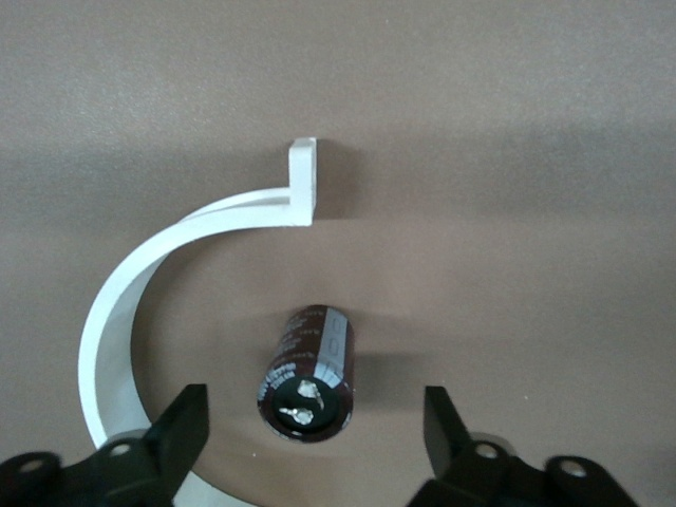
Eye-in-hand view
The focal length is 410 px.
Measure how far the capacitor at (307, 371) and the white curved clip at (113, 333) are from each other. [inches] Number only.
3.2
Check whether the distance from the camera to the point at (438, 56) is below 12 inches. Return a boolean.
true
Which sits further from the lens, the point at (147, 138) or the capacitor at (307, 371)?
point at (147, 138)
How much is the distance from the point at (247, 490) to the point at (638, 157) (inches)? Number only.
8.4
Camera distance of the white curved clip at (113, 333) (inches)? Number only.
6.0
